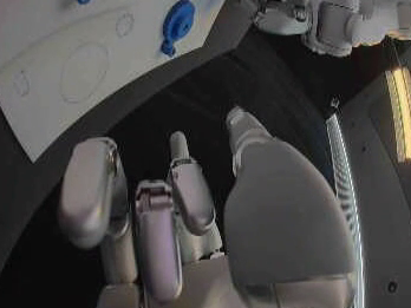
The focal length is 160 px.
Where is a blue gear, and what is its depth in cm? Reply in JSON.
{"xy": [178, 20], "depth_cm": 19.4}
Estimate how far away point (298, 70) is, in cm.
220.6
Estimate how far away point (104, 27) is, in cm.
11.0
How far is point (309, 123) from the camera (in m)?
1.956
